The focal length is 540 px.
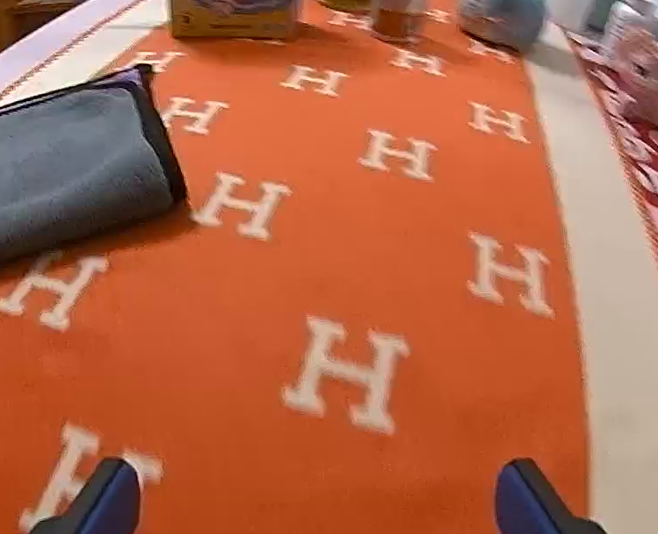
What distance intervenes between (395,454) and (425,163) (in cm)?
20.3

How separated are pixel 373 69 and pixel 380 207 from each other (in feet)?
0.659

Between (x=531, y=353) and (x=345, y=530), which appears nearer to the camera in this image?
(x=345, y=530)

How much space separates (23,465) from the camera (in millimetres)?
172

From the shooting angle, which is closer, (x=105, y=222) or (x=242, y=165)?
(x=105, y=222)

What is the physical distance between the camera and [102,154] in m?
0.298

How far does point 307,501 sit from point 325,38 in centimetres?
44.2

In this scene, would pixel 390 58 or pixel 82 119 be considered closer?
pixel 82 119

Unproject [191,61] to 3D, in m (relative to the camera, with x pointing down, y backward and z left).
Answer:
(-0.184, -0.440, 0.120)

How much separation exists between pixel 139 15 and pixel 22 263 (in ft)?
1.344

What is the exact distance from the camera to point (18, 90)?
402 mm

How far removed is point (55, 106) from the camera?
35.4 centimetres

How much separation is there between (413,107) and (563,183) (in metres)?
0.127

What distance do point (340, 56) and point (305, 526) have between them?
15.99 inches

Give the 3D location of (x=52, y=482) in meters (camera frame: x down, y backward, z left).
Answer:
(0.078, -0.169, 0.103)

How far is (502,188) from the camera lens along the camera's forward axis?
0.328 meters

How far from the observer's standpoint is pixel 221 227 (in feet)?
0.912

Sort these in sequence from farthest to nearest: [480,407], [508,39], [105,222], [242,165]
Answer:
[508,39] > [242,165] > [105,222] > [480,407]

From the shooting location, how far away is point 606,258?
28.9 centimetres

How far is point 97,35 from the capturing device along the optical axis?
19.46 inches

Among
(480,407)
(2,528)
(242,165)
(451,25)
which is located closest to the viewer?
(2,528)

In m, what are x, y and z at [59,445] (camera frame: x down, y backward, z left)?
(0.067, -0.181, 0.105)

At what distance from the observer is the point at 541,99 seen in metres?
0.441
